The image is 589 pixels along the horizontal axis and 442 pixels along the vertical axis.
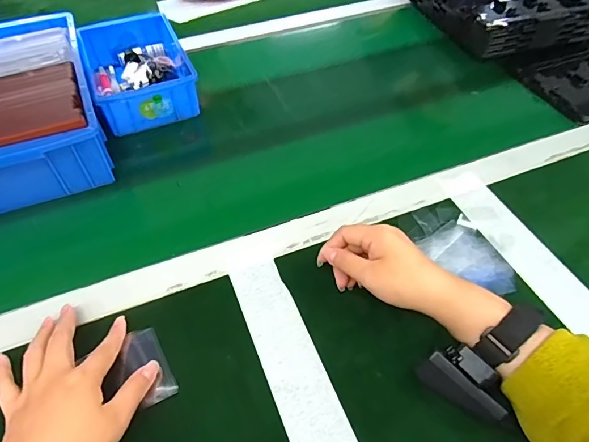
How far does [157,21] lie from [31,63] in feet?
0.70

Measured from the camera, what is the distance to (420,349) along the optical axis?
1.177 feet

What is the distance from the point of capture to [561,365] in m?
0.30

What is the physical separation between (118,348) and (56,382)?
6.1 cm

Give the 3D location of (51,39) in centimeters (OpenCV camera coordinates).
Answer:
(-32.6, -24.0, 56.3)

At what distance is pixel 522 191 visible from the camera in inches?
19.90

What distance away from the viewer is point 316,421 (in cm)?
33.0

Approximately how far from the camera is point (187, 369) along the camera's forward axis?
35.7cm

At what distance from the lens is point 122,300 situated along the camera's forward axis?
1.327ft

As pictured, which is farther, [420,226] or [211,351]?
[420,226]

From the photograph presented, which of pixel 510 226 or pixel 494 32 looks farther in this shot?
pixel 494 32

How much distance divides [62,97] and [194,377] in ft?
1.23

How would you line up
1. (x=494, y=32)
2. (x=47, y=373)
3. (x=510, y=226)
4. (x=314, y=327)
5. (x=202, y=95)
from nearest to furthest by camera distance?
(x=47, y=373) < (x=314, y=327) < (x=510, y=226) < (x=494, y=32) < (x=202, y=95)

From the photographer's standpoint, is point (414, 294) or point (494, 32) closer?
point (414, 294)

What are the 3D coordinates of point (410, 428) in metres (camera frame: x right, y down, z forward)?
(0.095, 0.170, 0.326)

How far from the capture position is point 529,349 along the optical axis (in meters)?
0.31

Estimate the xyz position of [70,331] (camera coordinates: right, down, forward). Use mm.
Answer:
(-196, 98, 349)

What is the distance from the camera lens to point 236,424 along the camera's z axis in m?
0.33

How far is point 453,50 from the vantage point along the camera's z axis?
2.494 feet

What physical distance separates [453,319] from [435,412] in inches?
3.08

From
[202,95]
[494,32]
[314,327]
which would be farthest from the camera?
[202,95]

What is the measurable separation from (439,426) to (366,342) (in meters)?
0.09

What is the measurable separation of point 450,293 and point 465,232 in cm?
13.6
